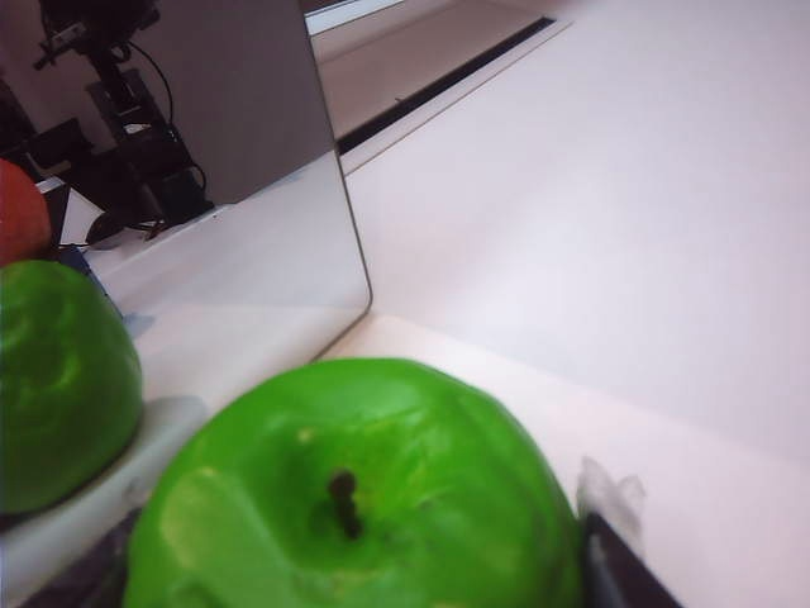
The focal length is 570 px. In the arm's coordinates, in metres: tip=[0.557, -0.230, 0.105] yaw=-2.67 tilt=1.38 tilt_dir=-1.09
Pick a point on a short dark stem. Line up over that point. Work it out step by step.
Short dark stem: pixel (342, 485)
Going straight down, the gripper lands at: (359, 535)
Offset right in the picture ~ -0.003 m
Offset up in the picture ~ 0.004 m
Picture right, in the arm's axes = (cos(yaw), sin(yaw)) = (cos(-2.67), sin(-2.67)) = (-0.891, -0.454)
Picture up, in the arm's axes = (-sin(yaw), cos(yaw)) = (0.454, -0.891)
Move = offset right * picture right + offset up * picture up = -0.003 * (-0.891, -0.454) + 0.004 * (0.454, -0.891) = (0.004, -0.002) m
New position = tip + move = (0.557, -0.230) + (0.004, -0.002) = (0.561, -0.232) m
Distance to move = sqrt(0.004**2 + (-0.002)**2) = 0.004 m
Lined up before moving (within 0.02 m)? 0.004 < 0.02, so yes
